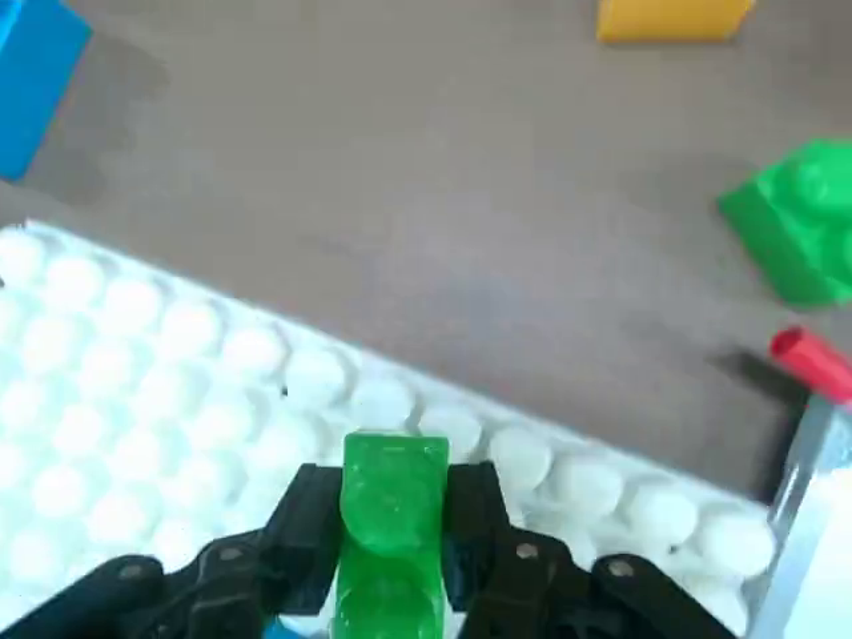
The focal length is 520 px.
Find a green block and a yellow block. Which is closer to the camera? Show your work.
Green block: at (791, 212), depth ≈ 20.8 cm
Yellow block: at (626, 20), depth ≈ 23.9 cm
Comparison: 20.8 < 23.9
Answer: green block
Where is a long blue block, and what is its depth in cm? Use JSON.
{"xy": [43, 33], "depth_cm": 26.2}
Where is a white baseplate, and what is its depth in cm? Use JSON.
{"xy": [152, 438], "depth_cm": 23.4}
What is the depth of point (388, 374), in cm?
22.7
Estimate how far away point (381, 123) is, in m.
0.27
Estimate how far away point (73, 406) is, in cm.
23.9
